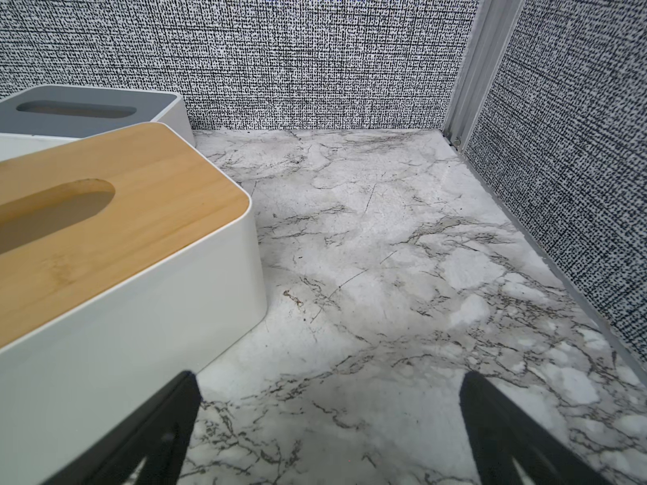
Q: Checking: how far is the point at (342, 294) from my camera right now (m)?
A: 0.220
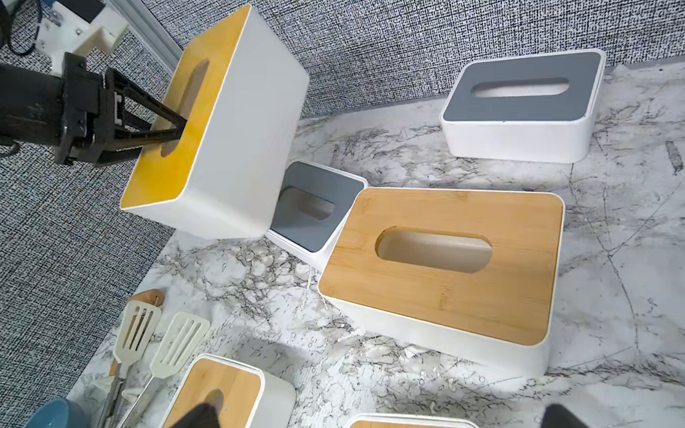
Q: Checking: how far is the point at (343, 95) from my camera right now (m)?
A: 0.712
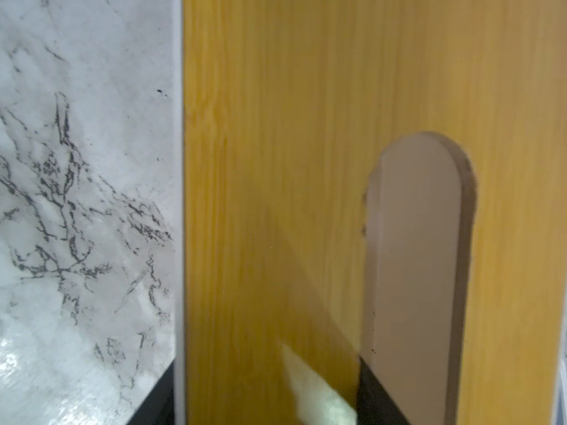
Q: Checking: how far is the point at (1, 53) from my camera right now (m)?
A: 0.102
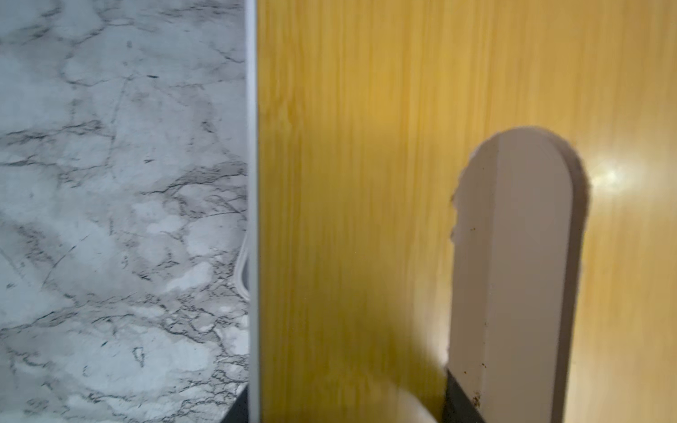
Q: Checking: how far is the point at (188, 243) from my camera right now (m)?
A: 0.273
